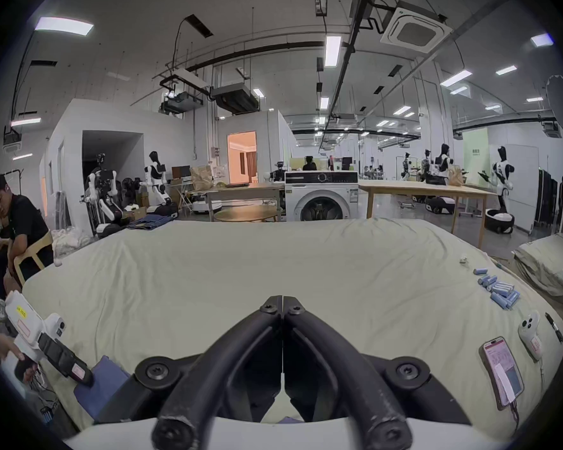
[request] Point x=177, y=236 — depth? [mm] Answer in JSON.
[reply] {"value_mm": 841}
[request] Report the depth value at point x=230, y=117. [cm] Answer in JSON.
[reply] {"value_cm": 578.4}
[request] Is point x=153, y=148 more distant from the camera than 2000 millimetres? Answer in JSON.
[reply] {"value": true}
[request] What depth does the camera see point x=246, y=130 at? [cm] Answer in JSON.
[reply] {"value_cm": 588.5}
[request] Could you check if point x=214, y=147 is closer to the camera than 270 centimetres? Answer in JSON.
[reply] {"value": false}
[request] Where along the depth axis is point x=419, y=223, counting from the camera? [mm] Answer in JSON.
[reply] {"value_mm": 822}
